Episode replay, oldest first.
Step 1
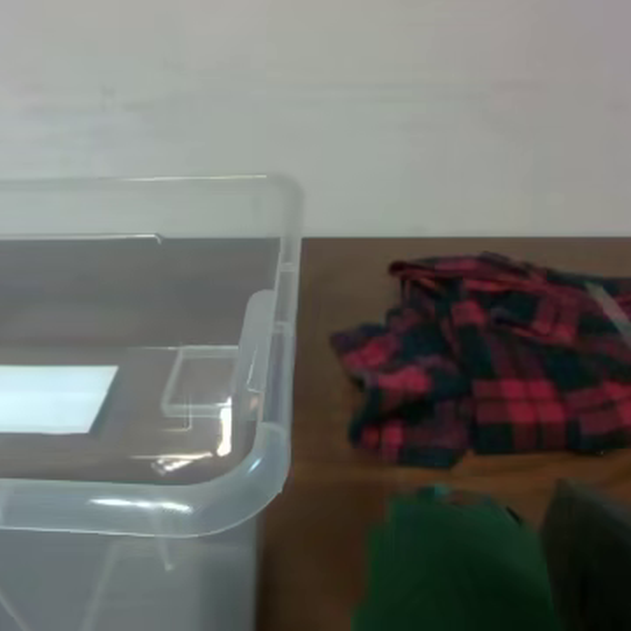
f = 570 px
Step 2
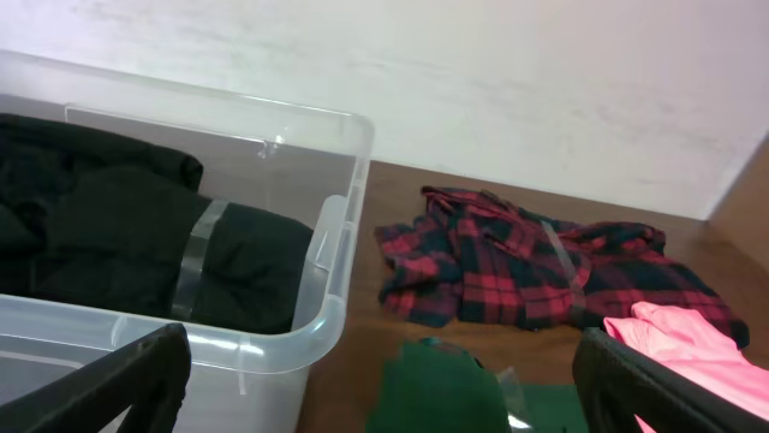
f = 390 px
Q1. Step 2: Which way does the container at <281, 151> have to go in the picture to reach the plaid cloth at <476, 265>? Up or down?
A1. down

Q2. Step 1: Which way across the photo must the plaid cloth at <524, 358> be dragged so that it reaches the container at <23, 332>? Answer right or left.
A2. left

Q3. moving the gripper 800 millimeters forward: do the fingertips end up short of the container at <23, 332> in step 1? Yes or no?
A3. no

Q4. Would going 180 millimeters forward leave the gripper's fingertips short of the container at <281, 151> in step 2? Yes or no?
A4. yes

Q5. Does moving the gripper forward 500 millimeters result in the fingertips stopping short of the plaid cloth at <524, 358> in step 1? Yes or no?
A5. no

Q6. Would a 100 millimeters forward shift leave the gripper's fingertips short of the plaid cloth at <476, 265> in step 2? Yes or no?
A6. yes

